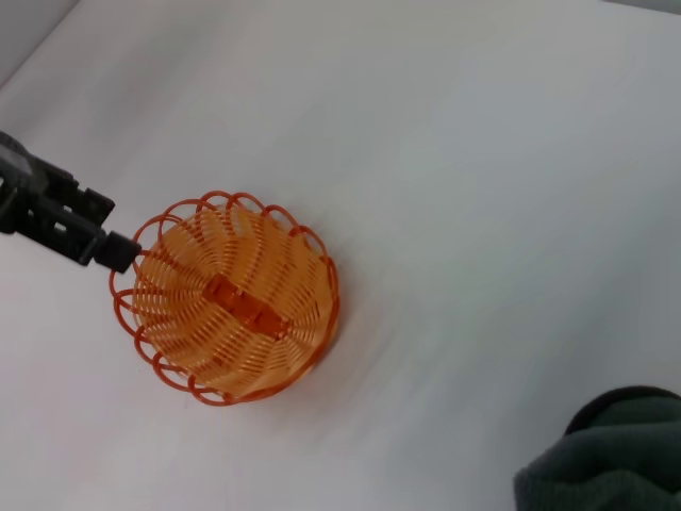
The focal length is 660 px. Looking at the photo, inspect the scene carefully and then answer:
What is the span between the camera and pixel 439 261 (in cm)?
40.7

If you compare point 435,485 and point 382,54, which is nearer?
point 435,485

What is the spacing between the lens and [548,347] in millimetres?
366

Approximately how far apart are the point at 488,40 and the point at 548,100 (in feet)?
0.230

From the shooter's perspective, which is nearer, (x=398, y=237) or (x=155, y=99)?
(x=398, y=237)

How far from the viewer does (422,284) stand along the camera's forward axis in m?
0.404

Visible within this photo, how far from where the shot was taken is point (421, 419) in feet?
1.225

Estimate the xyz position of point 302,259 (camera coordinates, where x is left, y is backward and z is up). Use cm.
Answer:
(1.2, -40.5, -0.6)

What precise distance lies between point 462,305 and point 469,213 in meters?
0.060

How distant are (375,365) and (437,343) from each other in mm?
40

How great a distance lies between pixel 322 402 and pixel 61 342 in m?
0.224

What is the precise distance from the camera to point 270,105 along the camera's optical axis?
52.8 cm

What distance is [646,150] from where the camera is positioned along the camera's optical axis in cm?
39.0

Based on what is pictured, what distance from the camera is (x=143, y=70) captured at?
0.595 m

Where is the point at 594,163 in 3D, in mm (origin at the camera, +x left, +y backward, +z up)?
(-162, -398, 51)

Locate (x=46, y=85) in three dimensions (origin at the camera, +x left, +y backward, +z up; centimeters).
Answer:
(26.0, -62.7, 15.4)

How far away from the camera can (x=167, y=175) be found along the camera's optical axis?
54.1 centimetres

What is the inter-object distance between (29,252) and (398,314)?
1.097 feet

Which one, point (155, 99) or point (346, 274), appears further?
point (155, 99)

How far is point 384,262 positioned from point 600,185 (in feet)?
0.443

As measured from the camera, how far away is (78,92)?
0.611 metres
